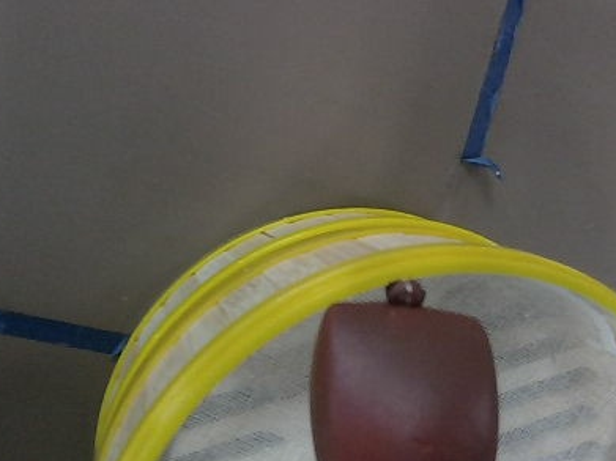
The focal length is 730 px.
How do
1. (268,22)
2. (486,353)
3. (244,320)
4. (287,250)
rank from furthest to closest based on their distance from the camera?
(268,22) → (287,250) → (244,320) → (486,353)

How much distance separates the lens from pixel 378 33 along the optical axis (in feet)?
1.13

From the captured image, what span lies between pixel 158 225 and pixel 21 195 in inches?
2.25

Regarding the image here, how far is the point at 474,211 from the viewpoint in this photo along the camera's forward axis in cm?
36.2

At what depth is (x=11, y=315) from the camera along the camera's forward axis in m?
0.31

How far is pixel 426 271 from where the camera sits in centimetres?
22.9

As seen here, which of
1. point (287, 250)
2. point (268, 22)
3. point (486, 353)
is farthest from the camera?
point (268, 22)

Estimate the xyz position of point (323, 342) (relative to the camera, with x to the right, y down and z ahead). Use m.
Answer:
(0.003, 0.023, 0.151)

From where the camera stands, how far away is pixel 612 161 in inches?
14.97

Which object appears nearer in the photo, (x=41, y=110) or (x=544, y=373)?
(x=544, y=373)

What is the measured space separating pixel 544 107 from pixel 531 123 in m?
0.01

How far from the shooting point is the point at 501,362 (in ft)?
0.88

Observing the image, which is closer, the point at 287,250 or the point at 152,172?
the point at 287,250

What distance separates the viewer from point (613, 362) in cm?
27.2

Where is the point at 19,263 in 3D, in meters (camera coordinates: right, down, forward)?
(-0.122, 0.014, 0.314)

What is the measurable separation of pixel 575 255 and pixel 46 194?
26.0 cm

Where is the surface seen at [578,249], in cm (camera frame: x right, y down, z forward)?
(14.2, 1.0, 37.8)

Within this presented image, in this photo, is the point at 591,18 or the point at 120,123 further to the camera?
the point at 591,18

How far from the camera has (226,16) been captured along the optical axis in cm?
32.8

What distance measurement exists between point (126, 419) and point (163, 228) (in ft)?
0.35

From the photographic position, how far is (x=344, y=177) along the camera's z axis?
13.59 inches

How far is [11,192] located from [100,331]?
69mm

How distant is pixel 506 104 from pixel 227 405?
0.21 m
